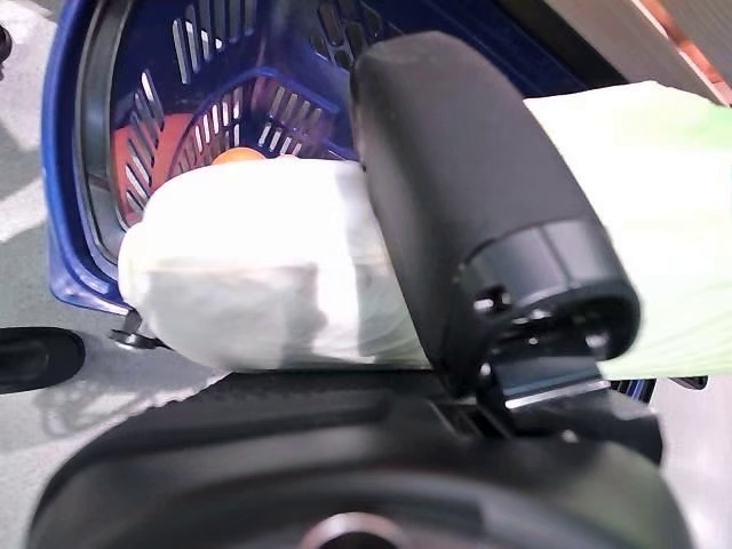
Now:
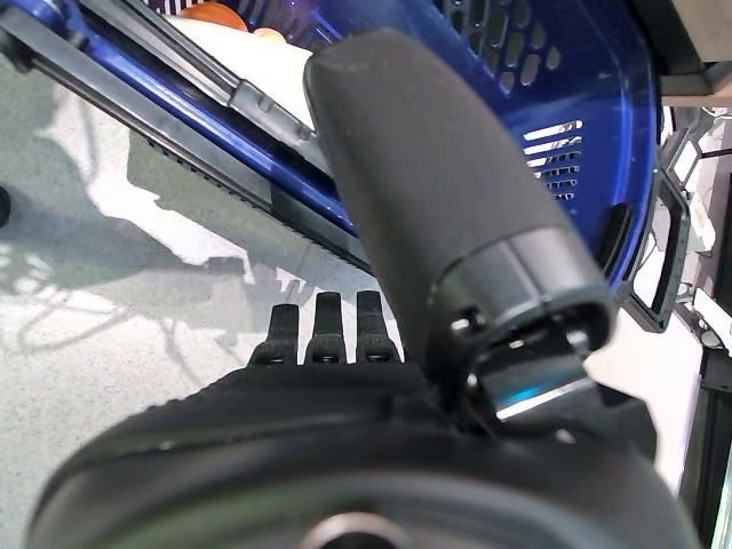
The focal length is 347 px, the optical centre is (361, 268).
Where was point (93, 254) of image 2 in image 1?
[157, 377]
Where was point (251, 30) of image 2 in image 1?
[269, 157]
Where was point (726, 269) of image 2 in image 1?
out of view
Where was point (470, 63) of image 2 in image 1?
hidden
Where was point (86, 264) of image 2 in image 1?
[153, 388]
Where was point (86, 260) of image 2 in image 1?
[152, 384]
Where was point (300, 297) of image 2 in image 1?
hidden
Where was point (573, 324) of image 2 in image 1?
on the gripper
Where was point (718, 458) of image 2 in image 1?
out of view
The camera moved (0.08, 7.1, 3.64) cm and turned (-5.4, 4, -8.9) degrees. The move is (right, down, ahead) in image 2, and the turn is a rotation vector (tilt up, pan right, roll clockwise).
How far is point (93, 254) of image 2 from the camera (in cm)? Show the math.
Same point in image 1: (157, 377)
Lens distortion: small
With the camera's turn undone = (157, 377) rotated by (5.4, -4, 8.9) degrees = (115, 311)
Disparity in y = 311 − 254 = 57 px
Pixels from centre = 311 − 268 = 43 px
Depth = (focal length × move down − pixels from centre × move ahead) ÷ disparity = (347 × 7.1 − 43 × 3.64) ÷ 57 = (2463.7 − 156.52) ÷ 57 = 2307.18 ÷ 57 = 40.5 cm
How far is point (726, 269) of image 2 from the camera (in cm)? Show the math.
Same point in image 1: out of view, so can't triangulate
Estimated depth ≈ 111.5 cm
